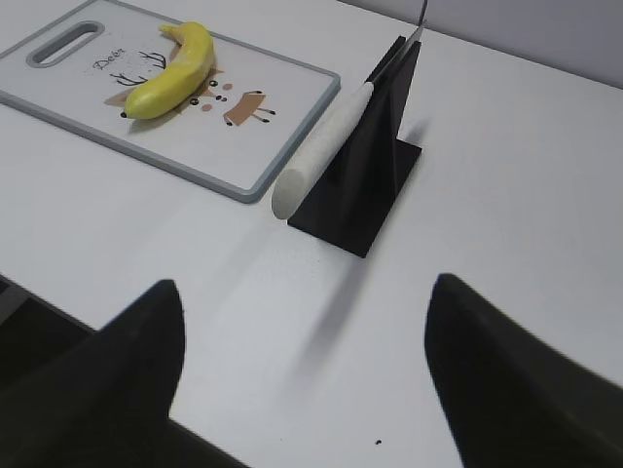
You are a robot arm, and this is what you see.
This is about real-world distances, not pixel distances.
**Question:** How distant is the point at column 430, row 195 from the point at column 561, row 162?
**Answer:** ~155 mm

**Question:** what's the real distance the point at column 316, row 425 to the point at column 252, row 72
**Answer:** ~397 mm

**Question:** How far away from the viewer does the point at column 438, row 132 sit?
**Answer:** ~524 mm

